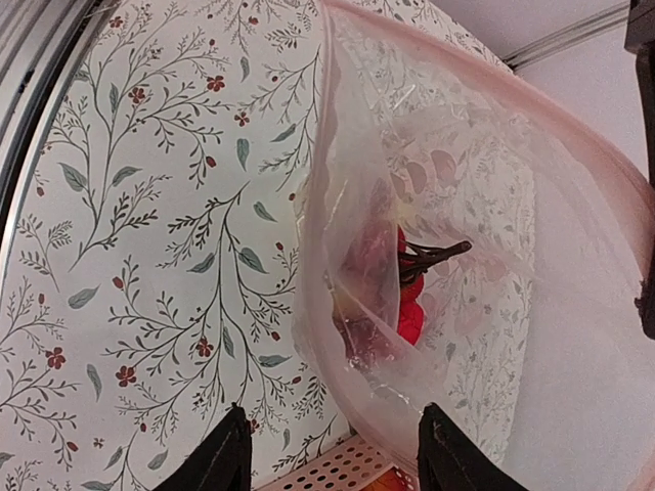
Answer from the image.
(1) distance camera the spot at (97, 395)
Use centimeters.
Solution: 22.5 centimeters
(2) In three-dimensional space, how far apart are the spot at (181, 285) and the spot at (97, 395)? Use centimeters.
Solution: 12.2 centimeters
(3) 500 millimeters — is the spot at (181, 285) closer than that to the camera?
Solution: yes
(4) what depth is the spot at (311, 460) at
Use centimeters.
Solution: 31.2 centimeters
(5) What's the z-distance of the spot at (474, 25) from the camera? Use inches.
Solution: 23.1 inches
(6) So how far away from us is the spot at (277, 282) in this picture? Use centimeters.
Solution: 31.7 centimeters
